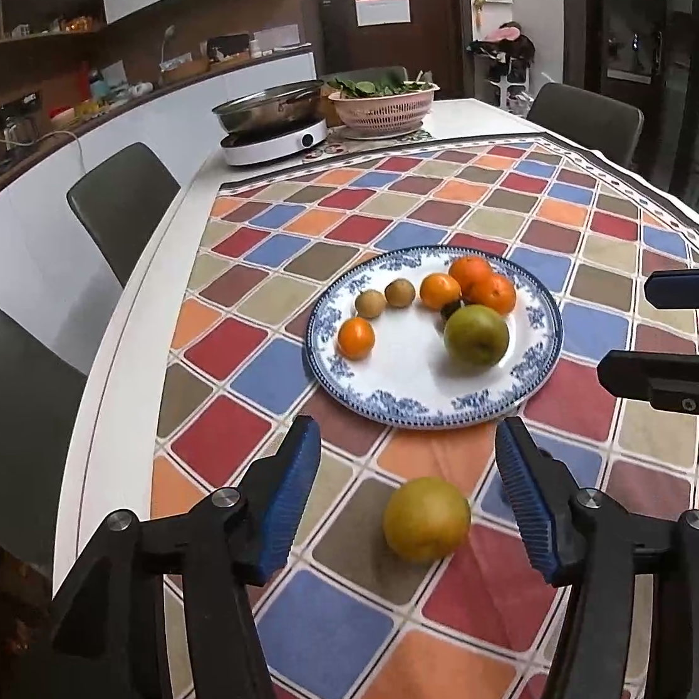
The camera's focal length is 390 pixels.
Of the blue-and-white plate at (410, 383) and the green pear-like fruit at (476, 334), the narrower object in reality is the green pear-like fruit.
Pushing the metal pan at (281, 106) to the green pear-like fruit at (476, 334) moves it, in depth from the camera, closer
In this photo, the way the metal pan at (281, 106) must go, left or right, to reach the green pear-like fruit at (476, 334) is right.
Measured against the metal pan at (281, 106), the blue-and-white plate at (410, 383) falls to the right in the image.
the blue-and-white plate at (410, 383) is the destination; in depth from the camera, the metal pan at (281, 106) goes closer
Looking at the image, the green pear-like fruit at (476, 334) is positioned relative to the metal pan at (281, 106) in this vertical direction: down.
